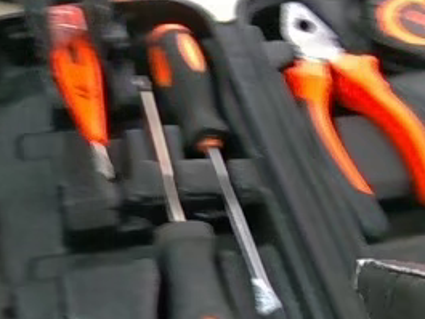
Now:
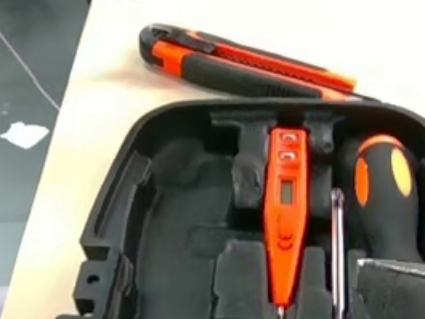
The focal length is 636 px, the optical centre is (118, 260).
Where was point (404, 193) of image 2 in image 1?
[200, 70]
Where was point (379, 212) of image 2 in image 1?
[181, 90]
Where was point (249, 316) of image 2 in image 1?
[94, 197]
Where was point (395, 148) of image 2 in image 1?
[184, 33]
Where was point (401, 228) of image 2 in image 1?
[203, 100]
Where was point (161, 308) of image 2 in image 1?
[13, 211]
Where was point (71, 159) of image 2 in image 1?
out of view
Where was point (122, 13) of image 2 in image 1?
out of view
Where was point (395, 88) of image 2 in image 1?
out of view
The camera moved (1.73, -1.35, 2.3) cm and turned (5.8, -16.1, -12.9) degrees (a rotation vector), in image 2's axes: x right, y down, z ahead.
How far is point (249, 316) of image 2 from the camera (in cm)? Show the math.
In image 1: (94, 197)
Lens distortion: small
With the camera's turn undone = (94, 197) rotated by (-5.8, 16.1, 12.9) degrees = (282, 277)
Parallax in y = 277 - 316 = -39 px
Pixels from centre = 277 - 260 = 17 px
Depth = (focal length · move down - pixels from centre · move ahead) / parallax = (636 · (-1.35) - 17 · 2.3) / (-39) = (-858.6 - 39.1) / (-39) = -897.7 / (-39) = 23.0 cm
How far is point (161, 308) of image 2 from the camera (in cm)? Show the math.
In image 1: (13, 211)
Lens distortion: small
With the camera's turn undone = (13, 211) rotated by (-5.8, 16.1, 12.9) degrees = (198, 274)
Parallax in x = 198 - 161 = 37 px
Pixels from centre = 198 - 118 = 80 px
Depth = (focal length · move right - pixels from centre · move ahead) / parallax = (636 · 1.73 - 80 · 2.3) / 37 = (1100.28 - 184) / 37 = 916.28 / 37 = 24.8 cm
